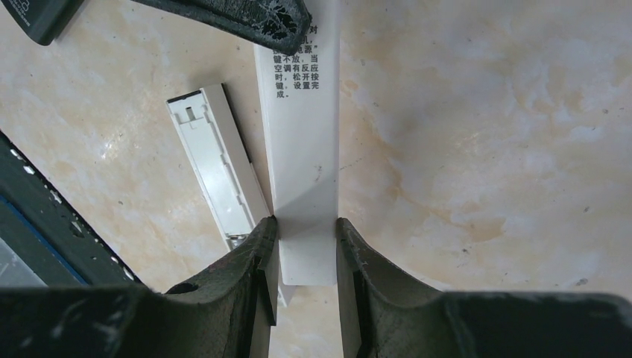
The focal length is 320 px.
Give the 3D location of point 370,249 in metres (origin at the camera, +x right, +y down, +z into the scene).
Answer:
(0.018, 0.022, 0.105)

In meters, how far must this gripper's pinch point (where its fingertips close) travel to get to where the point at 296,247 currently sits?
0.014

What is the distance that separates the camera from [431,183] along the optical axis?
0.579 feet

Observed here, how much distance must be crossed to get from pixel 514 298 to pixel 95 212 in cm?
32.8

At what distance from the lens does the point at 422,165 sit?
174 mm

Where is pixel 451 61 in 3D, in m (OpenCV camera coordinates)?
(0.063, -0.056, 0.151)

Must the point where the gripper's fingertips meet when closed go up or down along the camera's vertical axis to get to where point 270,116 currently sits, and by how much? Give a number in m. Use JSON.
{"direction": "up", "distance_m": 0.043}

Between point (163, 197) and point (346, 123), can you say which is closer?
point (346, 123)

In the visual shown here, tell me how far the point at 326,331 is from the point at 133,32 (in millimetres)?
246

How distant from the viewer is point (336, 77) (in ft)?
0.360

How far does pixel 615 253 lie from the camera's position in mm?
161

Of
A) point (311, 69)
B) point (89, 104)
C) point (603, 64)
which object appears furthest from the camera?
point (89, 104)

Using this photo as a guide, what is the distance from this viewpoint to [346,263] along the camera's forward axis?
0.098 meters

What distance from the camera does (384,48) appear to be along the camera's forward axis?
0.517 feet

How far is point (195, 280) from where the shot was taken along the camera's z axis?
0.261 ft

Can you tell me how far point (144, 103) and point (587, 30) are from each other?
0.243m

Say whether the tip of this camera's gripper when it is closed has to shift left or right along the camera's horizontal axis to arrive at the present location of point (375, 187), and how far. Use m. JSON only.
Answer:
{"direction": "right", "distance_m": 0.039}

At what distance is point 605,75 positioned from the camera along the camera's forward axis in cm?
13.5

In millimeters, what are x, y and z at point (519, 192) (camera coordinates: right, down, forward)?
(105, 6, 164)

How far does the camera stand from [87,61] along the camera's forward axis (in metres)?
0.218

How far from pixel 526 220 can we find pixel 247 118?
166 millimetres

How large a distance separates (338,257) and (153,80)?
16.8cm

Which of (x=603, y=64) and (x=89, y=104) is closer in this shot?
(x=603, y=64)

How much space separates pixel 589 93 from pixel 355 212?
127mm

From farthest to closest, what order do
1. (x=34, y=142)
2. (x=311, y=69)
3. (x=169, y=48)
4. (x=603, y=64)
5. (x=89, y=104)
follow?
(x=34, y=142) > (x=89, y=104) > (x=169, y=48) > (x=603, y=64) > (x=311, y=69)

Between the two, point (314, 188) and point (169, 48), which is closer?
point (314, 188)

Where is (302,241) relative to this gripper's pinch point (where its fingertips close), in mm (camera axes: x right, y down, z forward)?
(-3, 8, 3)
